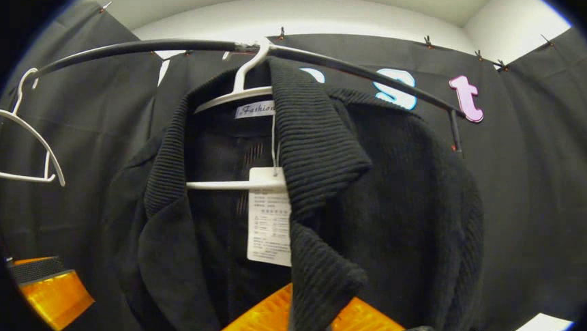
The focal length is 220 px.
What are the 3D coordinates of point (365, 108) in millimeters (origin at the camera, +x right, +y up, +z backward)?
(59, 54, -168)

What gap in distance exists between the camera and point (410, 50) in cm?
89.5

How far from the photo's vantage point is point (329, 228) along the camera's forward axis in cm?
14.8

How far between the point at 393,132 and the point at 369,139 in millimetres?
20

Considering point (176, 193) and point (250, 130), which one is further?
point (250, 130)

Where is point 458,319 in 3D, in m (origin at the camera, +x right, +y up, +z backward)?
(0.116, -0.121, -0.081)

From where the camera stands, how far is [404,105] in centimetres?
83.6

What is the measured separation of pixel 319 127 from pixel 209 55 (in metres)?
1.301

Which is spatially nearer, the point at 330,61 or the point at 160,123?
the point at 330,61

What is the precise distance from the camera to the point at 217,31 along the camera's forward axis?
4.071 ft

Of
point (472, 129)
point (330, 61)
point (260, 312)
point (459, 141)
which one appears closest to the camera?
point (260, 312)

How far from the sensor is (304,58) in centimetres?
26.9

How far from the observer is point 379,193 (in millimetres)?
151

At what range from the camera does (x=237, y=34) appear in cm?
119.2

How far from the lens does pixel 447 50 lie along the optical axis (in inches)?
33.72

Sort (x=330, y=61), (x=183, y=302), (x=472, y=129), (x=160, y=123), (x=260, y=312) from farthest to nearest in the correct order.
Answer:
(x=160, y=123)
(x=472, y=129)
(x=330, y=61)
(x=183, y=302)
(x=260, y=312)

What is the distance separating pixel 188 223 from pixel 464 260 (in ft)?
0.760

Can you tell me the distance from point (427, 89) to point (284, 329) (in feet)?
3.614

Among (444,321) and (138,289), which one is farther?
(138,289)

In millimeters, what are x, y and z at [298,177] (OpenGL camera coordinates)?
(2, -7, -112)

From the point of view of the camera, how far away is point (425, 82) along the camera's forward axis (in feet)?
2.744

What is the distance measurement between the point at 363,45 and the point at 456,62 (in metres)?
0.549

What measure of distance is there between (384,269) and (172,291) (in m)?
0.195
